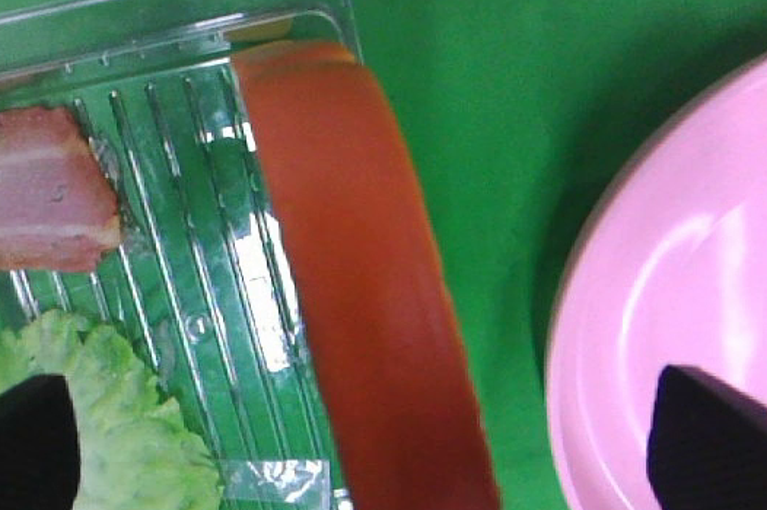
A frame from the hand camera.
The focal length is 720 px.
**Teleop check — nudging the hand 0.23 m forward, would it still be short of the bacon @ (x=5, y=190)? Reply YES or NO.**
NO

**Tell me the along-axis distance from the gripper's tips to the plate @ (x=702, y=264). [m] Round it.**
0.10 m or so.

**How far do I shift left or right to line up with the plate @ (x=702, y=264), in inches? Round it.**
4 in right.

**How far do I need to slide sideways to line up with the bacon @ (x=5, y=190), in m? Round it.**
Something like 0.11 m left.

